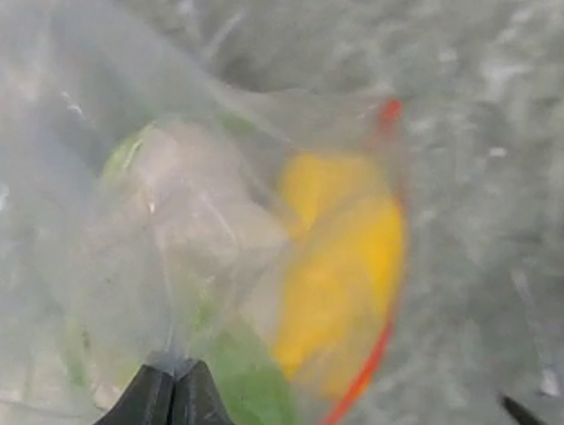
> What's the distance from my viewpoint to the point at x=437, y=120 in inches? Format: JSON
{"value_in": 14.4}
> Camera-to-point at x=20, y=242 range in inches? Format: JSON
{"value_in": 12.5}
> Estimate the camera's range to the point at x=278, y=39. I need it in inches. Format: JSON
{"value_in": 13.3}
